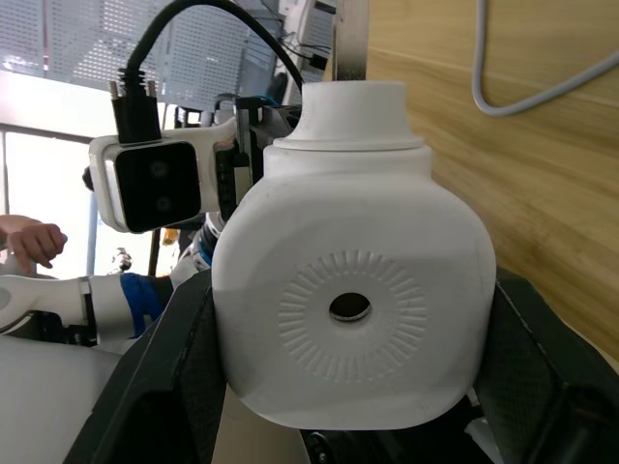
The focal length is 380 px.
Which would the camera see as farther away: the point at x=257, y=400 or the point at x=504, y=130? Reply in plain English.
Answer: It would be the point at x=504, y=130.
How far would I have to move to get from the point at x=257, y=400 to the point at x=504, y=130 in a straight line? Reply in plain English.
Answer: I get 13.0 inches.
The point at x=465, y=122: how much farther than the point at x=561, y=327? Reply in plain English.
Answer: The point at x=465, y=122 is farther by 11.9 inches.
